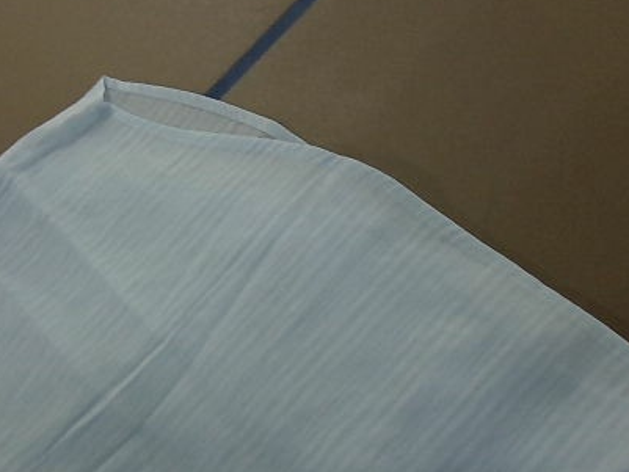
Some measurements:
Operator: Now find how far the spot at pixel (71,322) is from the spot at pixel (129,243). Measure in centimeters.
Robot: Around 5.2 cm.
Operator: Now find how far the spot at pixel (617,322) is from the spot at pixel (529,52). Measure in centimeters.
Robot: Around 14.4 cm.
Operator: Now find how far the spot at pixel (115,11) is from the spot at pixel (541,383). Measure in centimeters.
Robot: Around 32.9 cm.
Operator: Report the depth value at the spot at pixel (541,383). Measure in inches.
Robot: Around 13.3 in.
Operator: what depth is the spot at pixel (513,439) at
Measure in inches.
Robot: Around 13.1 in.
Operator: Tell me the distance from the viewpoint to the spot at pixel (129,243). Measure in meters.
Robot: Around 0.393 m.
